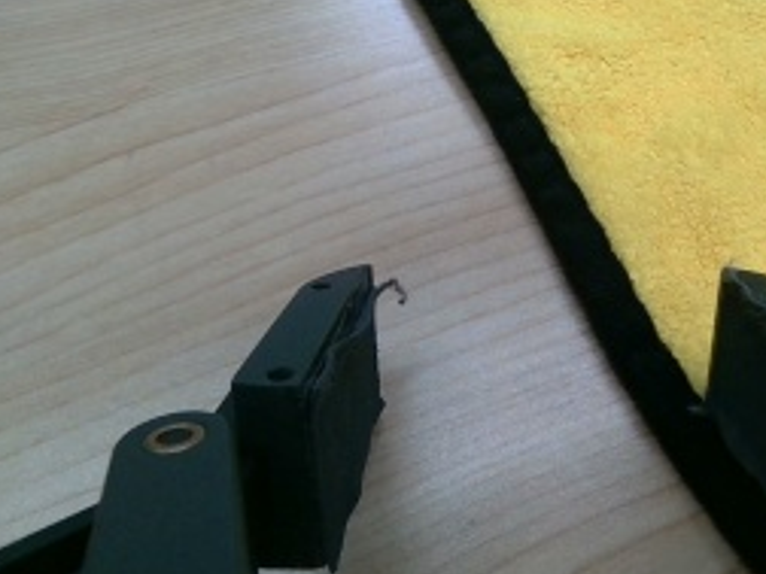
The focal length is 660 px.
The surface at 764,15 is 0.0 centimetres above the table.
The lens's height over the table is 10.5 centimetres.
